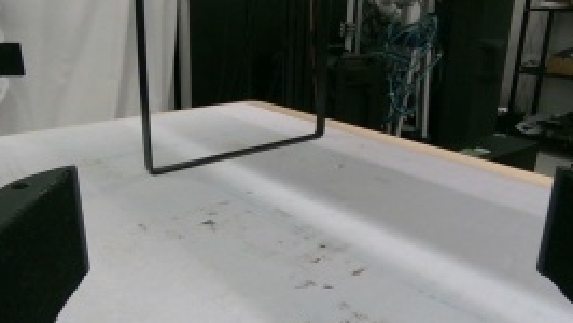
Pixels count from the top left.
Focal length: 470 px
Question: Length of the straight line joining point (472, 304) and point (199, 149) in cm? Digits only.
Answer: 29.4

Question: Length of the straight line joining point (395, 1) and point (190, 82) in cm? Digits only.
Answer: 123.2

Question: Length of the straight line joining point (128, 197) and point (242, 268) in cm? Digits only.
Answer: 12.9

Question: Let me know the depth of point (395, 1). Answer in cm. Digits only.
Answer: 249.6

Question: Work out which of point (472, 304) and point (190, 82) is closer to the camera.
Answer: point (472, 304)

Question: At what distance from the camera does point (199, 149) appear in cm? Digits only.
Answer: 45.0

